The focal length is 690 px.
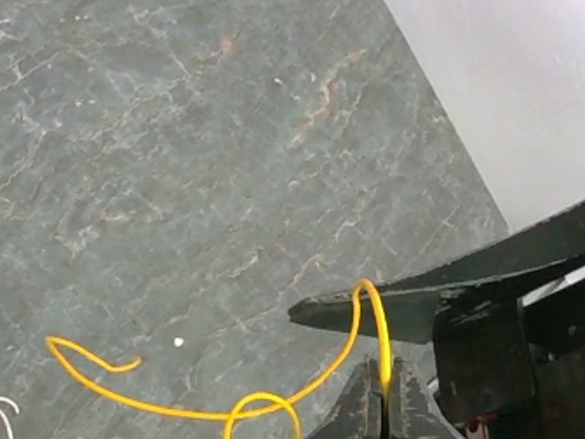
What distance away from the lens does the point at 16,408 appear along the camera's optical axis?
17.04 inches

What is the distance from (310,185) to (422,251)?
5.65 inches

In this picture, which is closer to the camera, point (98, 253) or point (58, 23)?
point (98, 253)

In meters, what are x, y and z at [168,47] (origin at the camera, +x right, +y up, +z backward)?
(-0.103, 0.144, -0.621)

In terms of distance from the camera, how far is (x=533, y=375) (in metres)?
0.248

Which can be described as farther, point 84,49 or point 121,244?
point 84,49

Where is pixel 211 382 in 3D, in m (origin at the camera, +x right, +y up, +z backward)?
(-0.060, -0.122, -0.514)

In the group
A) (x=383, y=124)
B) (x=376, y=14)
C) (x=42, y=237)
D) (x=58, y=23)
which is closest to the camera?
(x=42, y=237)

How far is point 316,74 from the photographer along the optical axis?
0.719 metres

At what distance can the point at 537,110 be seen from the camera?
0.791 m

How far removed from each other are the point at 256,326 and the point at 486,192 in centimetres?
39.0

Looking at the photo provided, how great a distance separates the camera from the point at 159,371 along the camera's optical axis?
0.495 m

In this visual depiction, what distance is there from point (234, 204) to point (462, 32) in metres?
0.407

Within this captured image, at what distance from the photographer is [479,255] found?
10.08 inches

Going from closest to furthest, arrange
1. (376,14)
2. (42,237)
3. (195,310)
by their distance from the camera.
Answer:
(42,237), (195,310), (376,14)

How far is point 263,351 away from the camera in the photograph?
1.803ft

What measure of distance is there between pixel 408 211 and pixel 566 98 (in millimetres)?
237

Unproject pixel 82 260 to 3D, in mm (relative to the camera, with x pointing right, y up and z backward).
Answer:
(-144, -30, -499)

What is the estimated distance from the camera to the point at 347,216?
0.663m

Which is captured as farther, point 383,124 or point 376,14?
point 376,14

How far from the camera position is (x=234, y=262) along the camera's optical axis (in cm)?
56.9

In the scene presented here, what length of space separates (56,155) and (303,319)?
0.319 meters

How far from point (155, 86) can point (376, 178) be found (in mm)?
236
